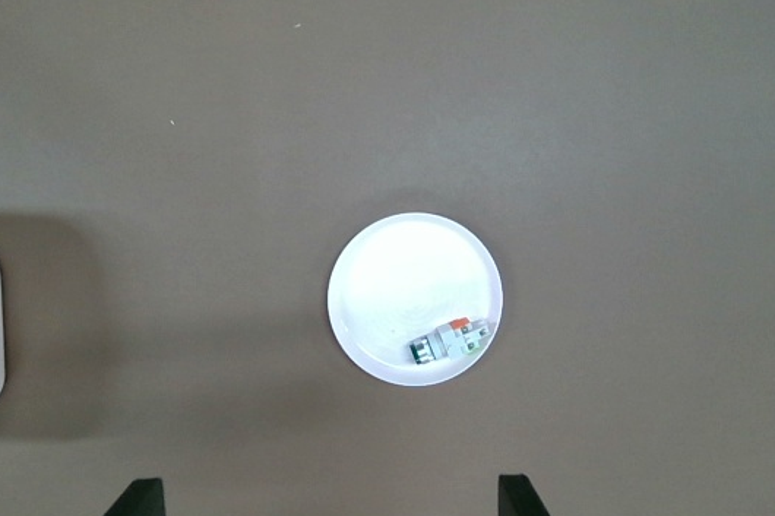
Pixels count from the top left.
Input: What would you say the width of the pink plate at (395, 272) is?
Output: 7.3 inches
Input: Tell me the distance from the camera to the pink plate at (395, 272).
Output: 23.9 inches
